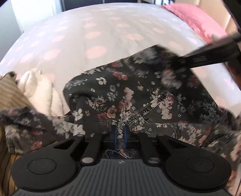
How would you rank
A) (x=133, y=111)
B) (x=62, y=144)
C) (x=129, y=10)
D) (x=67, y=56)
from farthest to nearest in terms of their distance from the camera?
(x=129, y=10)
(x=67, y=56)
(x=133, y=111)
(x=62, y=144)

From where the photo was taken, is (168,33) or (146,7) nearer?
(168,33)

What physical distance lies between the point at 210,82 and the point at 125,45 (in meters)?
0.32

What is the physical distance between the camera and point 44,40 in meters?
0.40

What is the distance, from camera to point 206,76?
0.986ft

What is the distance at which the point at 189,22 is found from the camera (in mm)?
579

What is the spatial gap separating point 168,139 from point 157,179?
46mm

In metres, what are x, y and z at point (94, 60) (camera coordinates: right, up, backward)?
(-0.075, 0.114, -0.299)

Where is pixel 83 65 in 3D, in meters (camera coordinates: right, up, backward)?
(-0.103, 0.097, -0.287)

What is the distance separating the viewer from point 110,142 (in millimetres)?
91

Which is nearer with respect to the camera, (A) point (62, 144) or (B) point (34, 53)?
(A) point (62, 144)

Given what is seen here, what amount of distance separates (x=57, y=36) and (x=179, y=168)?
597 millimetres

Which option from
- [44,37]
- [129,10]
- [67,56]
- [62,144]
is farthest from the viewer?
[129,10]

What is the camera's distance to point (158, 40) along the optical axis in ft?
1.25

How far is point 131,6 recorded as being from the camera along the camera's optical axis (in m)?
0.77

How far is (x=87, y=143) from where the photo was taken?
0.09 m

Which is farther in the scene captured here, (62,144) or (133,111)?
(133,111)

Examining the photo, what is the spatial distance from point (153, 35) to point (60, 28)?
1.633 feet

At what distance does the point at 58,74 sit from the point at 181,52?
0.42 meters

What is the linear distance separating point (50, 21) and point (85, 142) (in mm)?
1012

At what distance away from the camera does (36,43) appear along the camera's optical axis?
39.1 centimetres

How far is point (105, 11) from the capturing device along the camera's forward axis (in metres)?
0.62

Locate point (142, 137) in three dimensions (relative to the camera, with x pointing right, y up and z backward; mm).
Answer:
(18, -31, -90)
